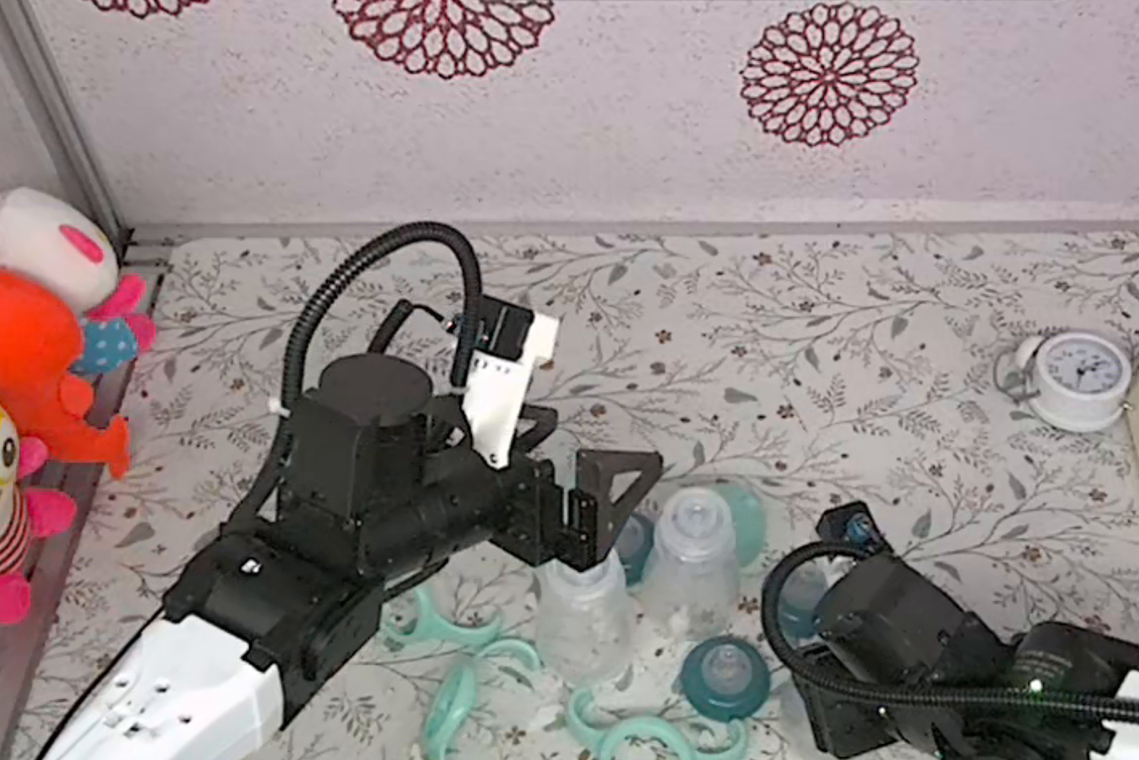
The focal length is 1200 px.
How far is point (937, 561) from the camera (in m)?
1.000
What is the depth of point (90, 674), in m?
0.936
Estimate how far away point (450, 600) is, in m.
0.976
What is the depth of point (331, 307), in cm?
56.2
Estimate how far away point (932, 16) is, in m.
1.099
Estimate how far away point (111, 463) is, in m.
1.054
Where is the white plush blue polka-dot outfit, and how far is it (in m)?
(50, 238), 0.952 m
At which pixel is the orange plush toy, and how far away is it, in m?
(0, 323), 0.891 m
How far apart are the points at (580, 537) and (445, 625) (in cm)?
29.8
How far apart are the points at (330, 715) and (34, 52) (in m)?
0.650
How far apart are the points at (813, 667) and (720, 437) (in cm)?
36.7
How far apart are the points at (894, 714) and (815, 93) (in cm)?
66.7
